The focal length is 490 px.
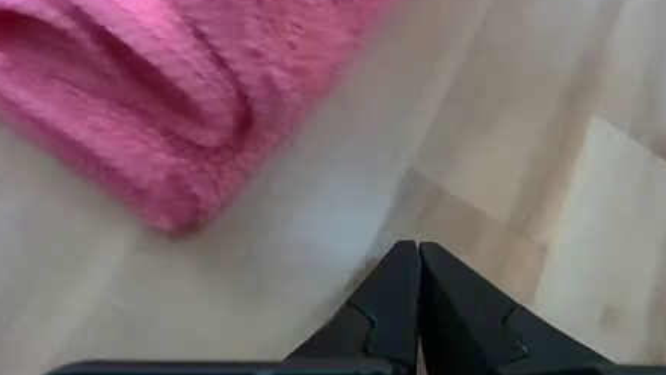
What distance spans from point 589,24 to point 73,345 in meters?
0.160

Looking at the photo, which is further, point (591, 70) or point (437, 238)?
point (591, 70)

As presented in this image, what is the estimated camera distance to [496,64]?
13.3 cm

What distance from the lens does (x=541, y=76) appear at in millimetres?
136

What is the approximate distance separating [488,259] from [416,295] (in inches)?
1.81

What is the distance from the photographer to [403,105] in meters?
0.122

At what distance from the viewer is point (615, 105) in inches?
5.50

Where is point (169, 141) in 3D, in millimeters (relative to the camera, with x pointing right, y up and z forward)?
(-31, 9, 97)

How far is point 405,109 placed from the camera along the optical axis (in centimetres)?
12.2

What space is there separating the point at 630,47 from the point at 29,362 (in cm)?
17.7

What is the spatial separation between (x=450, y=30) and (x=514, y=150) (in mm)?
37

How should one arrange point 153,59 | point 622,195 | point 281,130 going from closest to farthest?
point 153,59, point 281,130, point 622,195

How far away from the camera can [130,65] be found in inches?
3.65

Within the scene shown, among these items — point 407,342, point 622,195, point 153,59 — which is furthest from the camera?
point 622,195

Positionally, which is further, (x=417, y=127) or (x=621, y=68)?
(x=621, y=68)

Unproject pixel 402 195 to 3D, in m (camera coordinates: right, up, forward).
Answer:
(0.017, -0.002, 0.115)

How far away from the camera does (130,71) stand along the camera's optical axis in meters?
0.093

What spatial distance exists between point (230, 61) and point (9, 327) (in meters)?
0.061

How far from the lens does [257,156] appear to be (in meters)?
0.106

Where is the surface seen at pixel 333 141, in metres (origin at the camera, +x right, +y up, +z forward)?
(0.000, 0.011, 0.115)

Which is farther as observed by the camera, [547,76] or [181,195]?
[547,76]

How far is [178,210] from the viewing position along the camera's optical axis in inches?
3.91

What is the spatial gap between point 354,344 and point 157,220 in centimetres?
5.5
